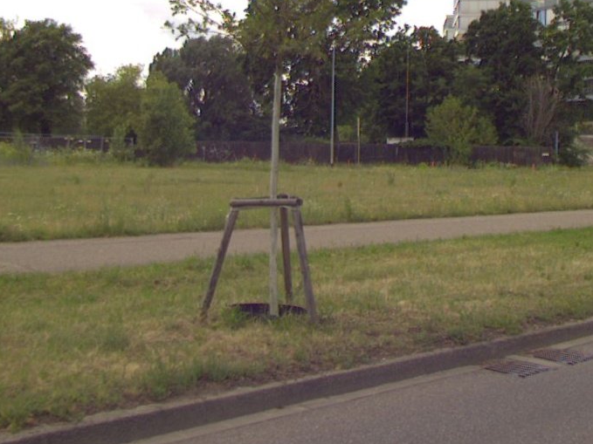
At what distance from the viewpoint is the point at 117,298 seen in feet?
29.1

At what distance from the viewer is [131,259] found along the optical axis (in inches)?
441

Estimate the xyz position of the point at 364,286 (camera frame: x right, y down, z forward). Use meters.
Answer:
(0.74, 0.68, 9.70)

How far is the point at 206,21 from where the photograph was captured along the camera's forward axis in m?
7.44

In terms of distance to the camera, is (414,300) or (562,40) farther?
(562,40)

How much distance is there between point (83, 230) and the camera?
1353cm

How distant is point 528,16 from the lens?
79682mm

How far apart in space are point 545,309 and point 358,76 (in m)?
70.7

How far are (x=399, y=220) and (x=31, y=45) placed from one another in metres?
62.4

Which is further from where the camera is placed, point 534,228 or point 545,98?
point 545,98

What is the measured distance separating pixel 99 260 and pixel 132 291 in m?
1.87

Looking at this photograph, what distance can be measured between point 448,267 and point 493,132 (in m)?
68.0

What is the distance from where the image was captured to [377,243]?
13444 mm

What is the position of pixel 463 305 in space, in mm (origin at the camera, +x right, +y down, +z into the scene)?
(1547, 739, 8186)

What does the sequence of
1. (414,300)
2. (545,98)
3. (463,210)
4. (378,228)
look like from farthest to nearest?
(545,98), (463,210), (378,228), (414,300)

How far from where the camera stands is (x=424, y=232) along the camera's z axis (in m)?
15.8

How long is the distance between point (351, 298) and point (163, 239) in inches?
220

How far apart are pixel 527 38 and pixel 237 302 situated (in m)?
75.6

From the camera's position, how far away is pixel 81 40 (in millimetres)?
75955

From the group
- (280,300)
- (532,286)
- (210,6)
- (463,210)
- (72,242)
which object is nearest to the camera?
(210,6)

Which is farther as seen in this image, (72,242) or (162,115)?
(162,115)

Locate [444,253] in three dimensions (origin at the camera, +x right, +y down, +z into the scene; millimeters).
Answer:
(2209, 435, 13094)

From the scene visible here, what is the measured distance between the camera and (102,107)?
75.3m
